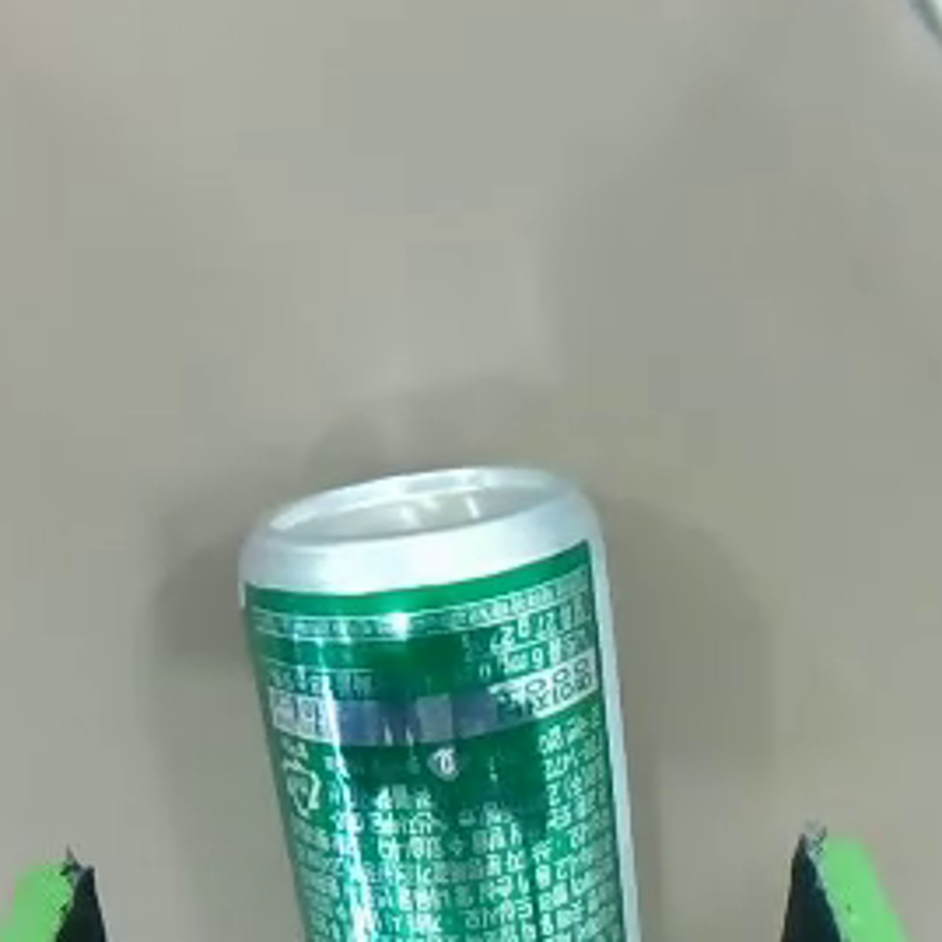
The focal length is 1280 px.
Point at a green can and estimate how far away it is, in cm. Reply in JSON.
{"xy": [453, 856], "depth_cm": 17.6}
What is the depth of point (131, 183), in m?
0.210
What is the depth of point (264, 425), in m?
0.215
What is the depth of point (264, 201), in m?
0.208
